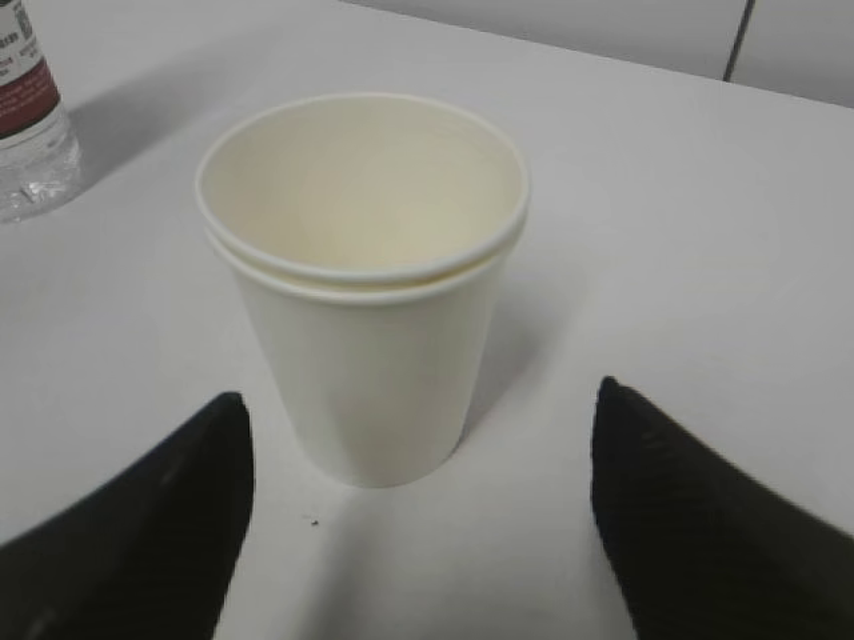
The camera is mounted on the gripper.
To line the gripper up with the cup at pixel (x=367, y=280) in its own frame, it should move 1.0 cm left and 2.5 cm up.
